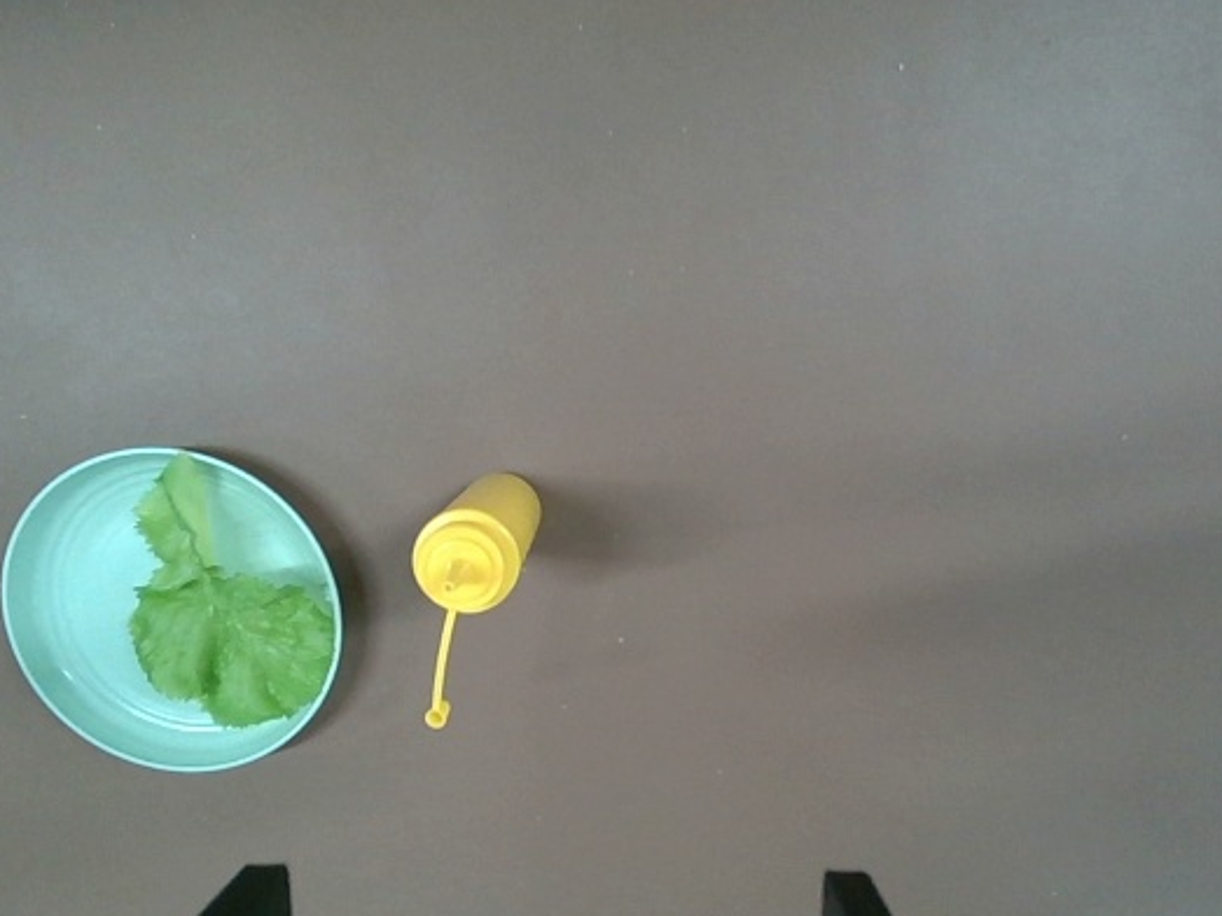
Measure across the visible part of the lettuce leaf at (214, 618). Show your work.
Physical size: about 13.6 cm
Opposite edges: (142, 537), (296, 710)
Apparent size = sqrt((296 - 142)^2 + (710 - 537)^2) = 232 px
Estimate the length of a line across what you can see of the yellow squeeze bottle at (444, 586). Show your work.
Physical size: about 3.7 cm
Opposite edges: (413, 571), (489, 609)
Apparent size = sqrt((489 - 413)^2 + (609 - 571)^2) = 85 px
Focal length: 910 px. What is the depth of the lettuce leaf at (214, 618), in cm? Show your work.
Depth = focal length * physical size / apparent size = 910 * 13.6 / 232 = 53.3 cm
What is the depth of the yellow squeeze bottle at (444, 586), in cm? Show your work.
Depth = focal length * physical size / apparent size = 910 * 3.7 / 85 = 39.6 cm
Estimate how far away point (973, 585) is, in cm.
54.9
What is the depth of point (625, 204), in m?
0.498
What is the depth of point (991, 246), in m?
0.503
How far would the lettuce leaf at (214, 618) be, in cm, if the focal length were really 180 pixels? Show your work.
Depth = focal length * physical size / apparent size = 180 * 13.6 / 232 = 10.6 cm
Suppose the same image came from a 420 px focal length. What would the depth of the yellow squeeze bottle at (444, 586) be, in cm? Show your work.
Depth = focal length * physical size / apparent size = 420 * 3.7 / 85 = 18.3 cm
